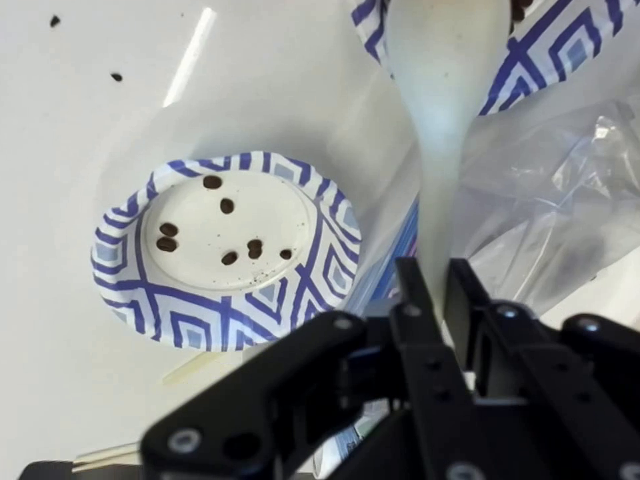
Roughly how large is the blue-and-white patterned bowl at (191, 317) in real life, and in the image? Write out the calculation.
Real size ≈ 14.6 cm
Edges: (92, 267), (360, 238)
Size in pixels = √((360 - 92)² + (267 - 238)²) = 270 px
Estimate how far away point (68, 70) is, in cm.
22.8
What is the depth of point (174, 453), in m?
0.081
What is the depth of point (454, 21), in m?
0.138
